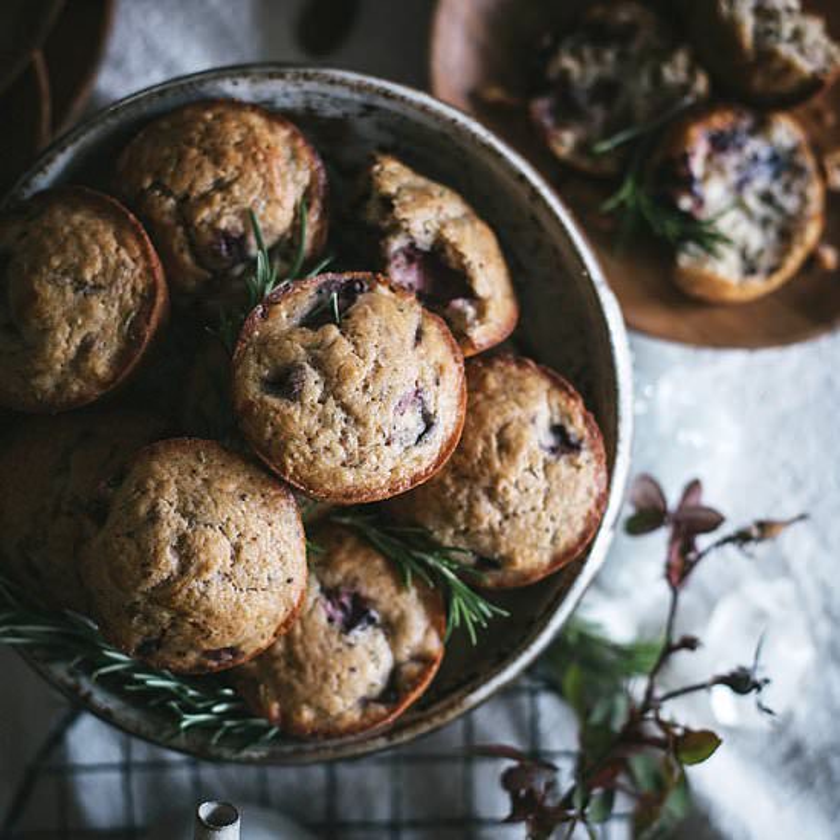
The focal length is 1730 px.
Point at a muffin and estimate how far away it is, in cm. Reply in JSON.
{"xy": [196, 558], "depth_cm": 50.3}
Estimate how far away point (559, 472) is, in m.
0.545
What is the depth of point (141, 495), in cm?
50.3
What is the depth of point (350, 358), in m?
0.505
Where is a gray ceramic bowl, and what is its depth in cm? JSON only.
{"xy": [542, 333], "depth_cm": 57.6}
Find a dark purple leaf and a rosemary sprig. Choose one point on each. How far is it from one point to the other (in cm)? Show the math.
Dark purple leaf: pixel (678, 556), depth ≈ 59.9 cm
Rosemary sprig: pixel (429, 568), depth ≈ 55.8 cm
Gap across the image ≈ 8.6 cm
Depth gap = 59.9 − 55.8 = 4.1 cm
Distance = √(gap across the image² + depth gap²) = √(8.6² + 4.1²) = 9.5 cm
